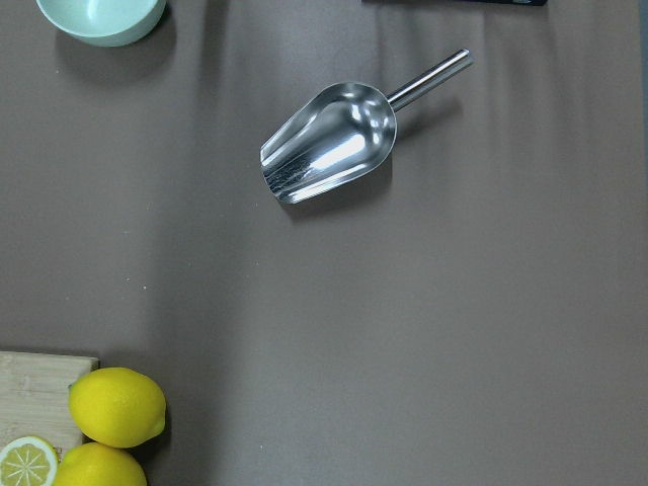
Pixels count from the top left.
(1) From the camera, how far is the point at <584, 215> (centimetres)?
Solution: 49.6 cm
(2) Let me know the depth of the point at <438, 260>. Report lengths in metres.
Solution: 0.488 m
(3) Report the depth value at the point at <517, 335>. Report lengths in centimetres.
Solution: 47.8 cm
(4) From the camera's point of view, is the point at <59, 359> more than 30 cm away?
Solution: yes
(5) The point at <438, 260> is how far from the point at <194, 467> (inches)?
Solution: 12.6 in
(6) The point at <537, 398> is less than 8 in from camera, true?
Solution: no
